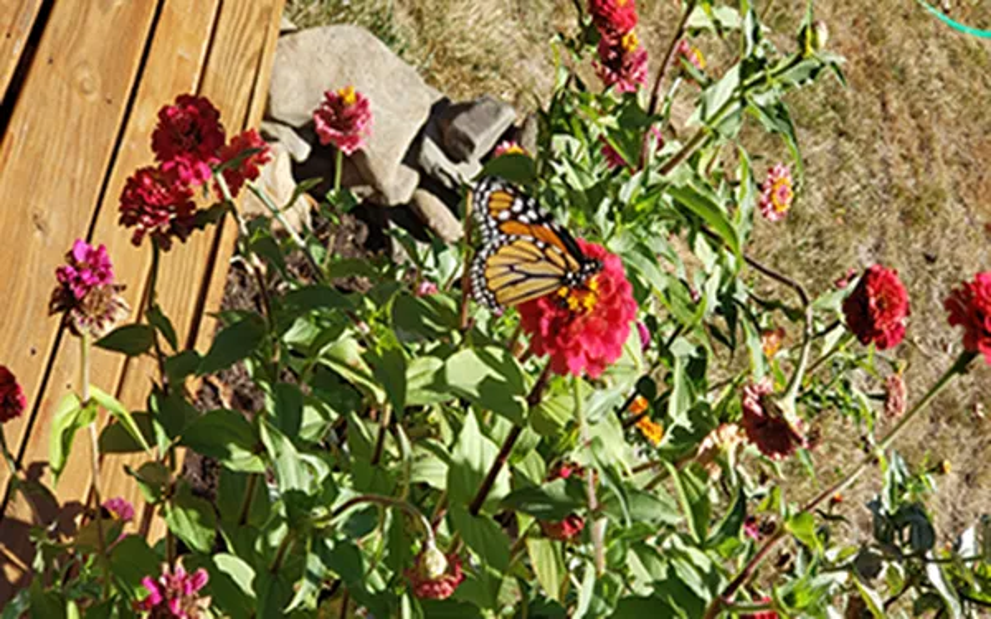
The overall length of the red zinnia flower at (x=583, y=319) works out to 6.6 cm.
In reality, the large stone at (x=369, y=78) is 17.0 cm wide.
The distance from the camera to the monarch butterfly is 97.1 cm.
